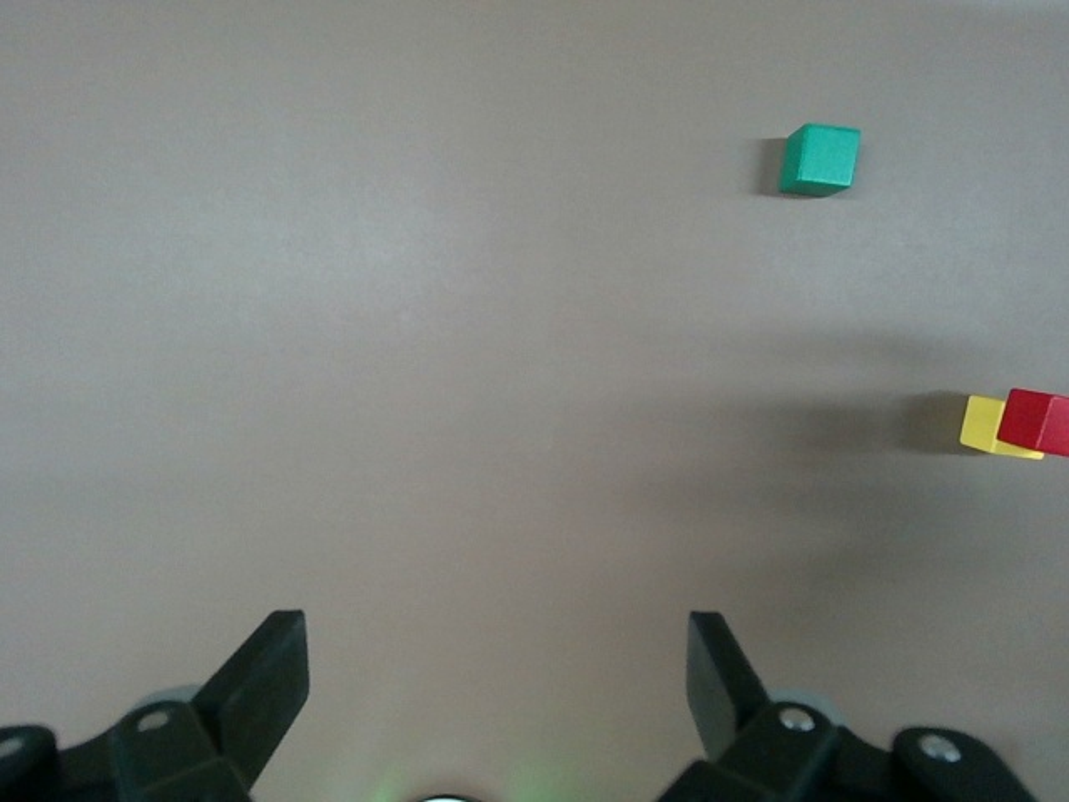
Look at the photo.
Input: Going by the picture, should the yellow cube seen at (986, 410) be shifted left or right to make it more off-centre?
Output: Right.
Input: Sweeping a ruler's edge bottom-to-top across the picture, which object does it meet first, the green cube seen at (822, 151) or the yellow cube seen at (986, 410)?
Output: The yellow cube.
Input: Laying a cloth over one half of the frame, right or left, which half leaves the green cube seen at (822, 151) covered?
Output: Right.
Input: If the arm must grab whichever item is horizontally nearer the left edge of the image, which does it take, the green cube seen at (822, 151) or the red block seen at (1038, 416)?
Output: The green cube.
